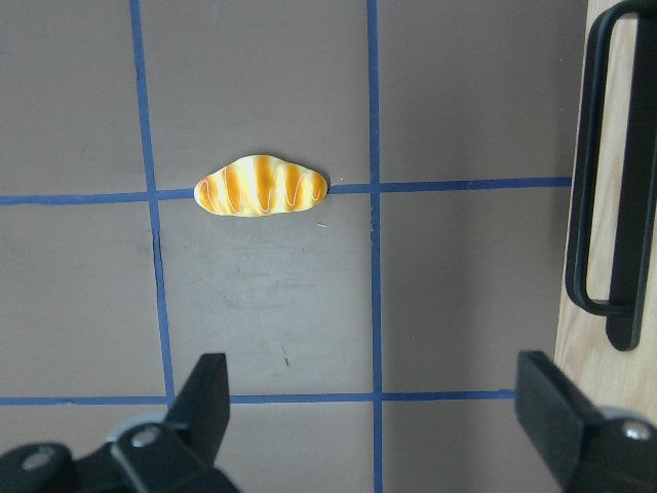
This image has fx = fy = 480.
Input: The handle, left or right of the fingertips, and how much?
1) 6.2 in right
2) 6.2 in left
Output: 1
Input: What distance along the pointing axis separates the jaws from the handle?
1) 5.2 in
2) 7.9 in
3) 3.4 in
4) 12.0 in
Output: 1
